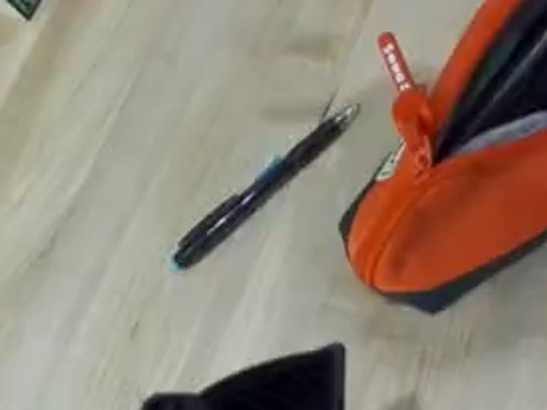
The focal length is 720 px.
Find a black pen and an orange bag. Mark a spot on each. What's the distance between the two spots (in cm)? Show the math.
Black pen: at (233, 211), depth: about 43.4 cm
Orange bag: at (462, 205), depth: about 33.1 cm
Offset in the image plane: about 12.1 cm
Depth offset = 43.4 - 33.1 = 10.3 cm
Straight-line distance = sqrt(offset in the image plane^2 + depth offset^2) = sqrt(12.1^2 + 10.3^2) = 15.9 cm
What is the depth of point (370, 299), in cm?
40.9
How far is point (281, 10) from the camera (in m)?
0.472
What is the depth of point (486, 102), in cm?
36.6
